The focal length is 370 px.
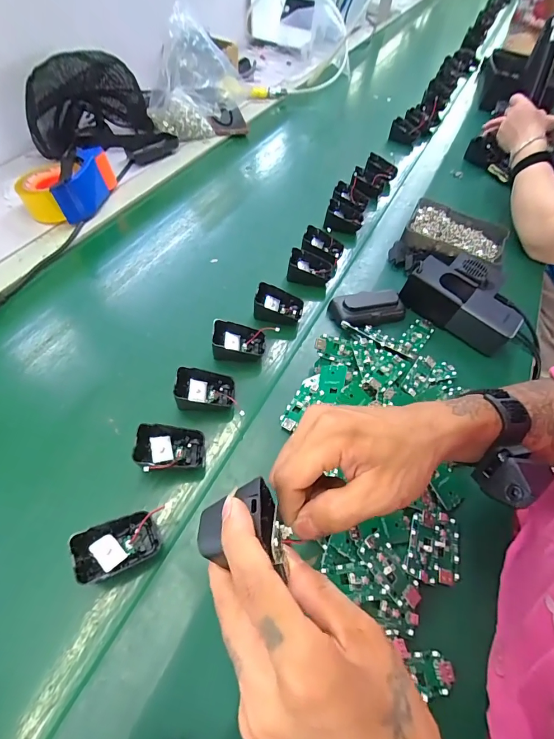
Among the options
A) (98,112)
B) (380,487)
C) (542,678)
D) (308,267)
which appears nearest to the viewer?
(380,487)

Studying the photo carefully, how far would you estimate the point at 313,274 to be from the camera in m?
0.578

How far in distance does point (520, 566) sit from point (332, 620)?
0.779ft

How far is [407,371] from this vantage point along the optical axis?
0.465m

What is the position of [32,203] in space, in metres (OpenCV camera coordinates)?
(-0.394, -0.267, 0.603)

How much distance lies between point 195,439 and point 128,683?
0.673 feet

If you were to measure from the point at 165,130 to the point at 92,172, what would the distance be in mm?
276

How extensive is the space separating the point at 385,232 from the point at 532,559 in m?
0.541

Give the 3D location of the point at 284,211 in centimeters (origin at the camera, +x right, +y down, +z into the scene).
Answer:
(2.0, -42.7, 101.2)

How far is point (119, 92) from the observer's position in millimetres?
771

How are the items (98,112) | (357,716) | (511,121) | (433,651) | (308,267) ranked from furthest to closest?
(98,112) → (511,121) → (308,267) → (433,651) → (357,716)

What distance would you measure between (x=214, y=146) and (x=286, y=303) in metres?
0.534

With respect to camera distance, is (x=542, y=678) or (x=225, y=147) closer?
(x=542, y=678)

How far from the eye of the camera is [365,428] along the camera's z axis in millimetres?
219

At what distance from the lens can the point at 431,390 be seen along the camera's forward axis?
47.2 cm

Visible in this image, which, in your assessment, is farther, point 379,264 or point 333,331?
point 379,264

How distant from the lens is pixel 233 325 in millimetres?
485

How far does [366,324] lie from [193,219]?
0.363 m

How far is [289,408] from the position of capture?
441 millimetres

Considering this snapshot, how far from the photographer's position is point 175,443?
1.333 feet

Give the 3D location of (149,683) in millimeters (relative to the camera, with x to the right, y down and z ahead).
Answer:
(-97, 240, 287)

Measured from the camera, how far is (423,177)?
0.820m

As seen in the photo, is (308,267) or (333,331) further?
(308,267)
